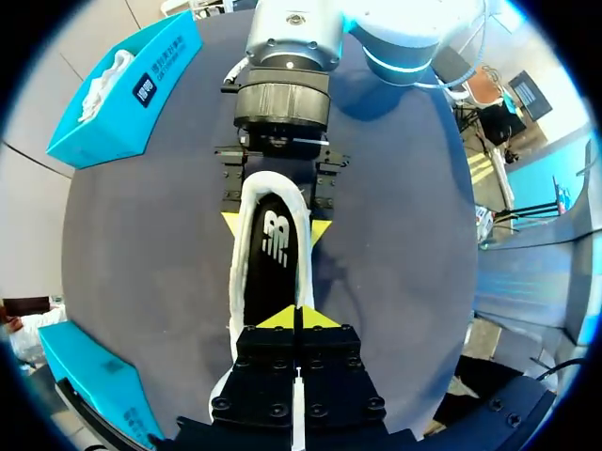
Which one is farther, camera-wise: pixel (169, 126) or the insole at (273, 255)? Reply in plain English. Answer: It would be pixel (169, 126).
Say the depth of pixel (286, 62). Reply in plain English. Answer: About 0.111 meters from the camera.
Measure pixel (343, 80) to the insole at (273, 255), straight line. Reply in plain English. Answer: Straight line: 0.348 meters.
what depth is pixel (319, 103) at
Reply in plain English. Answer: That's 0.106 meters.
Does pixel (463, 290) appear closer to the camera than pixel (376, 90) in this picture? Return a boolean. Answer: True
closer to camera: pixel (343, 80) or pixel (271, 201)? Reply in plain English. Answer: The closer one is pixel (271, 201).
Roughly how far is pixel (319, 103) from pixel (463, 290) in the actual scene? Reply in plain English. Answer: Approximately 0.377 meters.
